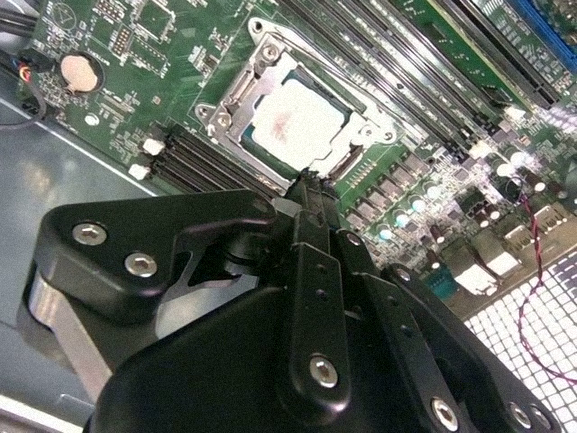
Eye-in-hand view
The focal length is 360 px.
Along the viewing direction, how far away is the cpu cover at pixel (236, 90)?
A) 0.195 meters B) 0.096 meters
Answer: A)
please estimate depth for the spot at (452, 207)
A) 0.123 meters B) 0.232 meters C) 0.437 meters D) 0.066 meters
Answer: B)
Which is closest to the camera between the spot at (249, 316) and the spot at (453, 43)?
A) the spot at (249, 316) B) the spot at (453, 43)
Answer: A)
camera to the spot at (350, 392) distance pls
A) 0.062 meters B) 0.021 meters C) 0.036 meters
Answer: A)
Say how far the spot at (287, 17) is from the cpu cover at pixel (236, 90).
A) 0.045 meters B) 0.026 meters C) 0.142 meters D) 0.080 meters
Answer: A)
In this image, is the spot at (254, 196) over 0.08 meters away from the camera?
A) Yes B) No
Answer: A)
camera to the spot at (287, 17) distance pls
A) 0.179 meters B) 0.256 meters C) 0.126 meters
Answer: A)
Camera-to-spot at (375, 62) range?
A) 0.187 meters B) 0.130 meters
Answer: A)
